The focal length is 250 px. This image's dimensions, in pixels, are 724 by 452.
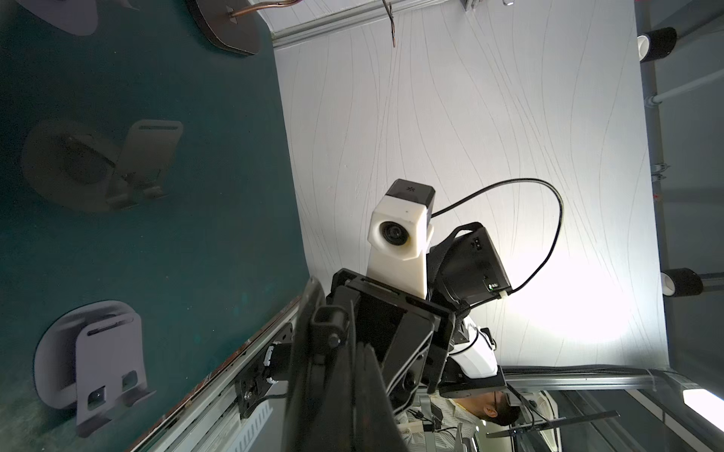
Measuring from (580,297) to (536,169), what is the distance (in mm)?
345

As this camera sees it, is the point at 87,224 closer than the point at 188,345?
Yes

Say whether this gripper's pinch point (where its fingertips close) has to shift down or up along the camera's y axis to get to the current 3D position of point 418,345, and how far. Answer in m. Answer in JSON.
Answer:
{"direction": "down", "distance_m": 0.026}

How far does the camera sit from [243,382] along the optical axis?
426 millimetres

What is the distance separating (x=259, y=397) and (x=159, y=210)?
0.340 m

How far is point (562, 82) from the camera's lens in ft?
2.172

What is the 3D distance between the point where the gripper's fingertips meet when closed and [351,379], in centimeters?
2.0

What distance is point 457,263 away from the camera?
9.95 inches

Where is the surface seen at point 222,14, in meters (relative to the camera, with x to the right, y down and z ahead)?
(-0.255, -0.358, 0.477)

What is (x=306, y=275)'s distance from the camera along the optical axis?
0.746m

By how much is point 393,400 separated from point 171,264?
0.320 metres

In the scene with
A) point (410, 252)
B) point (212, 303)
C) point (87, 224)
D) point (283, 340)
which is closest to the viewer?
point (410, 252)

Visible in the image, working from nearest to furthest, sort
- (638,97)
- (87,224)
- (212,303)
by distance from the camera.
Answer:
1. (87,224)
2. (212,303)
3. (638,97)

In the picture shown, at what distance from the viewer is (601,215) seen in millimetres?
662

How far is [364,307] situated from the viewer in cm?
19.2

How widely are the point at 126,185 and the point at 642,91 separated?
41.00 inches

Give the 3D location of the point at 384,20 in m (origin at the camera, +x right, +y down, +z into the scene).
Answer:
(0.077, -0.536, 0.733)

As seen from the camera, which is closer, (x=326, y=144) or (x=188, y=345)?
(x=188, y=345)

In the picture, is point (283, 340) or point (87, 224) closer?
point (87, 224)

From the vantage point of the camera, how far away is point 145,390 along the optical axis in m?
0.263

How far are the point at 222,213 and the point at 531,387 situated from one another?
875mm

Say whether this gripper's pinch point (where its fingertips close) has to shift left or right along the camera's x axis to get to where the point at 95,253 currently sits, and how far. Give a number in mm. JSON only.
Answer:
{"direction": "left", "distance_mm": 262}

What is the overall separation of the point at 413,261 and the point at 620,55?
34.41 inches

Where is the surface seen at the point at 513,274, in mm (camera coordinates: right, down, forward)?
(434, 147, 708)

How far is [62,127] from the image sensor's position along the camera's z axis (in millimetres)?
239

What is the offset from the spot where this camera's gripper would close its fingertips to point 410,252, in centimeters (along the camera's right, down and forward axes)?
(3.4, -3.0, 6.8)

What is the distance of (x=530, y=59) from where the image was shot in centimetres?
67.3
